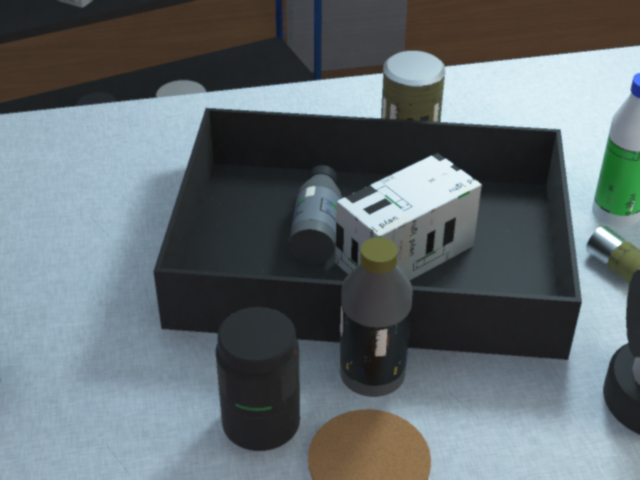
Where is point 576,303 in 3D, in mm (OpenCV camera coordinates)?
(224, 55, 920)

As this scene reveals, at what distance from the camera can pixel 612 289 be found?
1038 mm

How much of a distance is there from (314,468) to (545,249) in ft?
1.182

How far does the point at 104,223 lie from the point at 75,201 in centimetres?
5.2

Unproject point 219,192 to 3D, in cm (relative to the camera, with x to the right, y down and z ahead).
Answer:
(-10.9, -5.2, 114.5)

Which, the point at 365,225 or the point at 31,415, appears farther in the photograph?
the point at 365,225

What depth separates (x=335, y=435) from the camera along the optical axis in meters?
0.897

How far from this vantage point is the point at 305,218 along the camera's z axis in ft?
3.423

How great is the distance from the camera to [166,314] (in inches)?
38.64

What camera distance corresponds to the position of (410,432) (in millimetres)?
900

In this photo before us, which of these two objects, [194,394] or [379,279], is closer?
[379,279]

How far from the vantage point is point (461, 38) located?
282.4 cm

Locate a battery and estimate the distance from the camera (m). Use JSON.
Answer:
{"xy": [614, 252], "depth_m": 1.037}

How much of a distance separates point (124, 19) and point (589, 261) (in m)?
2.093

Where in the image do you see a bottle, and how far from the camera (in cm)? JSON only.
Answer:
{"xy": [315, 217], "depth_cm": 104.3}

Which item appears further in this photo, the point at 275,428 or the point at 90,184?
the point at 90,184

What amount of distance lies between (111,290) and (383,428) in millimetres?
311

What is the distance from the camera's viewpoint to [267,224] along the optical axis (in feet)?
3.626

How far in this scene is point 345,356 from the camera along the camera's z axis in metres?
0.920
